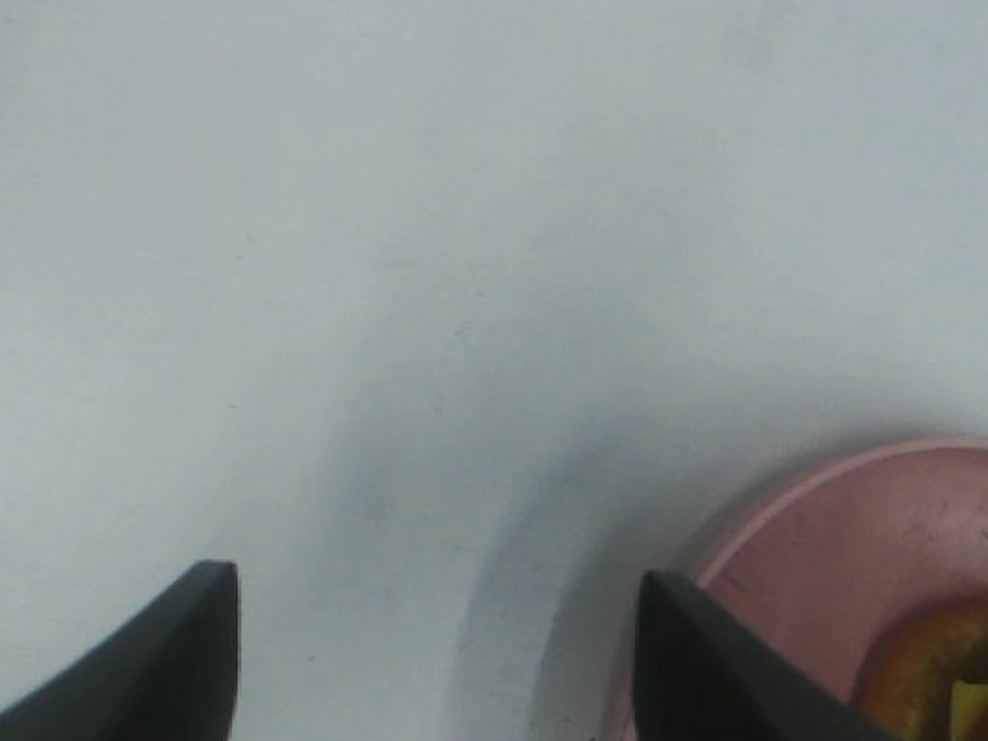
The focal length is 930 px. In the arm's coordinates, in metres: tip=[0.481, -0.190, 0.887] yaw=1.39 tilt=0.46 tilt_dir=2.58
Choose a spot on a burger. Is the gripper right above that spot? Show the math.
Burger: pixel (955, 673)
Going straight down, the gripper lands at: (350, 541)
Gap right in the image ≈ 0.163 m
Gap up in the image ≈ -0.035 m
Image right, in the arm's axes = (cos(yaw), sin(yaw)) = (cos(1.39), sin(1.39)) = (0.180, 0.984)
Image up, in the arm's axes = (-sin(yaw), cos(yaw)) = (-0.984, 0.180)
Move = gap right × image right + gap up × image up = 0.163 × (0.180, 0.984) + (-0.035) × (-0.984, 0.180) = (0.064, 0.154) m
Target = tip + move = (0.481, -0.190) + (0.064, 0.154) = (0.545, -0.036) m
Distance to move = √(0.064² + 0.154²) = 0.167 m
Lined up (within 0.02 m)? 0.167 ≥ 0.02, so no
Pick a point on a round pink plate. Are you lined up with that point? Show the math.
Round pink plate: pixel (803, 595)
Going straight down, the gripper lands at: (350, 541)
Gap right in the image ≈ 0.126 m
Gap up in the image ≈ -0.016 m
Image right, in the arm's axes = (cos(yaw), sin(yaw)) = (cos(1.39), sin(1.39)) = (0.180, 0.984)
Image up, in the arm's axes = (-sin(yaw), cos(yaw)) = (-0.984, 0.180)
Move = gap right × image right + gap up × image up = 0.126 × (0.180, 0.984) + (-0.016) × (-0.984, 0.180) = (0.038, 0.121) m
Target = tip + move = (0.481, -0.190) + (0.038, 0.121) = (0.519, -0.069) m
Distance to move = √(0.038² + 0.121²) = 0.127 m
Lined up (within 0.02 m)? 0.127 ≥ 0.02, so no
